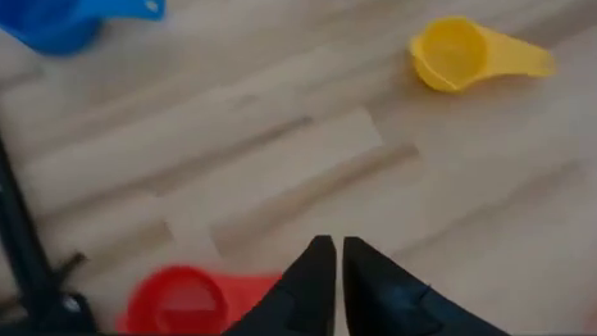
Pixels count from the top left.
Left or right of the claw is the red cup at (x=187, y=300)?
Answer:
left
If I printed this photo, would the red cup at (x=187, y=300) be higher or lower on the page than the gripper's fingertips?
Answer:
lower
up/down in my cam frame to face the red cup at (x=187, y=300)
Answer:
down
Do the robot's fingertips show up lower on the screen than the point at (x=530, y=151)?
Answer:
yes
